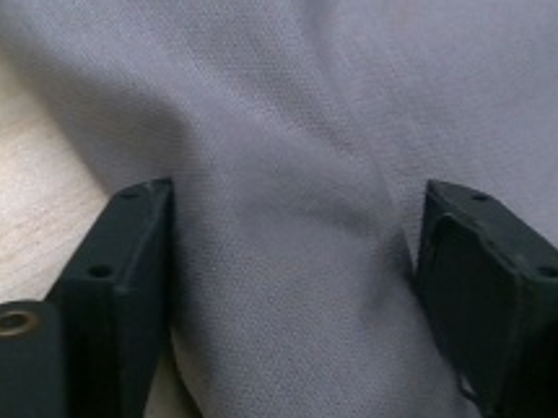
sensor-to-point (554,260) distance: 7.4 cm
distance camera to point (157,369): 9.0 cm
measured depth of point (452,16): 12.1 cm
